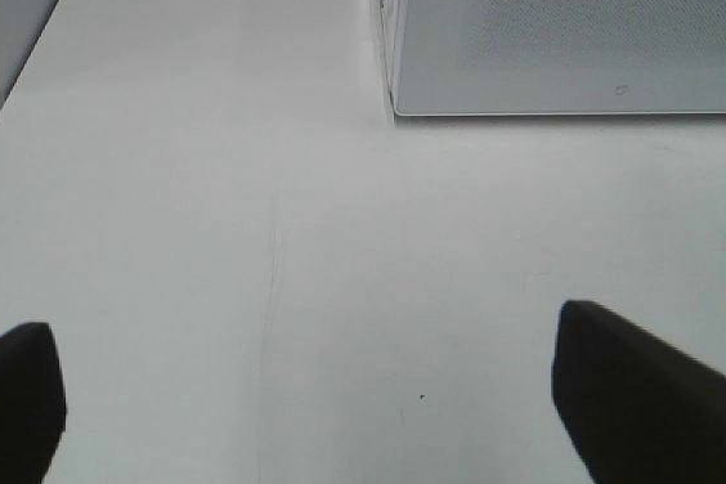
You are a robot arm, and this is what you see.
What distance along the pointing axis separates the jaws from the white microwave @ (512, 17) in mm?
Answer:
378 millimeters
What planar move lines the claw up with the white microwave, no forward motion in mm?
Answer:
right: 152 millimeters, up: 33 millimeters
